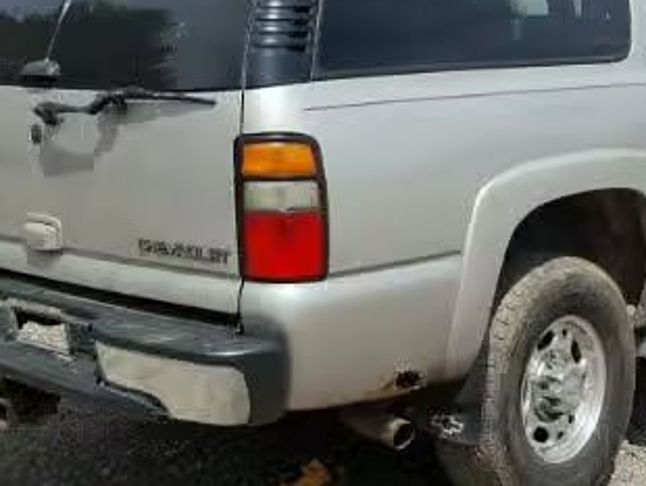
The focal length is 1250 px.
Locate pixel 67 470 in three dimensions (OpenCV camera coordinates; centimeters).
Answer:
(-89, 79, 449)

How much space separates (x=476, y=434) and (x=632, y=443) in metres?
1.20

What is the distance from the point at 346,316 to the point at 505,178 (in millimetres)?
660

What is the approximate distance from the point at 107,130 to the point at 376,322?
0.89 m

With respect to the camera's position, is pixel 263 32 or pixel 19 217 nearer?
pixel 263 32

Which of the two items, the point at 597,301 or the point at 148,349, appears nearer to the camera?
the point at 148,349

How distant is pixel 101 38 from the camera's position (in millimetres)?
3494

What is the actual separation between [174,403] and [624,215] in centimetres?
173

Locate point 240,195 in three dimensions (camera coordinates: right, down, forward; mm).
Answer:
(-204, -120, 3115)

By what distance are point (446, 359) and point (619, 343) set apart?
2.74 ft

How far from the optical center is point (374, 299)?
10.6ft

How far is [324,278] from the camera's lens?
314cm

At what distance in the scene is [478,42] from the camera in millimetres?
3601

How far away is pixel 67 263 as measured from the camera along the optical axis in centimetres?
358

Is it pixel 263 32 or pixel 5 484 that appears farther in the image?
pixel 5 484

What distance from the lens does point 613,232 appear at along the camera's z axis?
164 inches

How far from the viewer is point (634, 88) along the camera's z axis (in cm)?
399

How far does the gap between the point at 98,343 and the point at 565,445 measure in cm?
156

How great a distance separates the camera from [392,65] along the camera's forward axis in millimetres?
3343

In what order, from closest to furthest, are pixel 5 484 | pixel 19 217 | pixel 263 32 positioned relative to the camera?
pixel 263 32 → pixel 19 217 → pixel 5 484

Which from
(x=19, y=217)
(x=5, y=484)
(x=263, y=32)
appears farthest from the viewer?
(x=5, y=484)

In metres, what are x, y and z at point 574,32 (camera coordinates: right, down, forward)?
(0.80, -0.67, 3.93)

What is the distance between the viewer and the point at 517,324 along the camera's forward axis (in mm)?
3643
